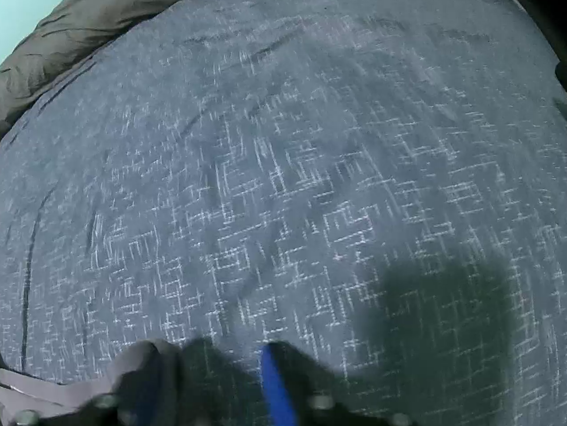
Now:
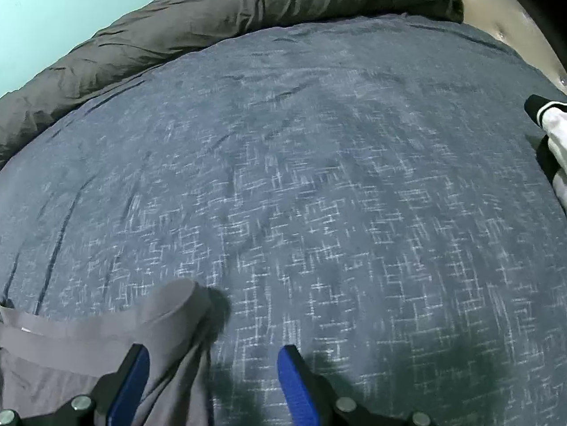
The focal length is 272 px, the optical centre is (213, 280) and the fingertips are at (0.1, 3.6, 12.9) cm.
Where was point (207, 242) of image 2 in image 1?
[194, 282]
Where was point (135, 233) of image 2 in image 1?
[105, 270]
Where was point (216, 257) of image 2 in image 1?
[211, 306]
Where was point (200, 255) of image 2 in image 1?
[189, 301]
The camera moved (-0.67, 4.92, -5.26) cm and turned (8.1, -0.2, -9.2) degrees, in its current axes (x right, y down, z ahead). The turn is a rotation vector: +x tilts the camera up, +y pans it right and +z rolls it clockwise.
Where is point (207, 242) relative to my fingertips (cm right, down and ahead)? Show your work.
Match in image 1: (194, 282)
Lens distortion: small
Corrected for the turn = (194, 282) rotated by (-8.1, 0.2, 9.2) degrees = (192, 318)
Shift in y = 318 - 242 = 76 px
Pixels from centre = 318 - 280 = 38 px
Depth = (focal length * move down - pixels from centre * move ahead) / shift = (272 * 4.92 - 38 * (-5.26)) / 76 = (1338.24 - (-199.88)) / 76 = 1538.12 / 76 = 20.2 cm
Right of the camera = (x - centre x) * depth / focal length = (207 - 213) * 20.2 / 272 = -0.4 cm
Down from the camera = (y - centre y) * depth / focal length = (242 - 280) * 20.2 / 272 = -2.8 cm
From the fingertips = (right, down, depth) - fingertips = (-0.4, -2.8, 20.2) - (0.1, 3.6, 12.9) = (-0.5, -6.4, 7.3) cm
Would the fingertips close on that exact spot? no
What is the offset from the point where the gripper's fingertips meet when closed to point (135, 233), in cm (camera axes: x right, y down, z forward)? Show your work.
Match in image 1: (105, 270)
Lens distortion: small
Corrected for the turn = (105, 270) rotated by (-8.1, 0.2, 9.2) degrees = (106, 291)
Shift in y = 291 - 233 = 58 px
Pixels from centre = 291 - 280 = 11 px
Depth = (focal length * move down - pixels from centre * move ahead) / shift = (272 * 4.92 - 11 * (-5.26)) / 58 = (1338.24 - (-57.86)) / 58 = 1396.1 / 58 = 24.1 cm
Right of the camera ≈ -7.1 cm
Down from the camera ≈ -4.3 cm
From the fingertips = (right, down, depth) - fingertips = (-7.1, -4.3, 24.1) - (0.1, 3.6, 12.9) = (-7.2, -7.9, 11.2) cm
Would the fingertips close on that exact spot? no
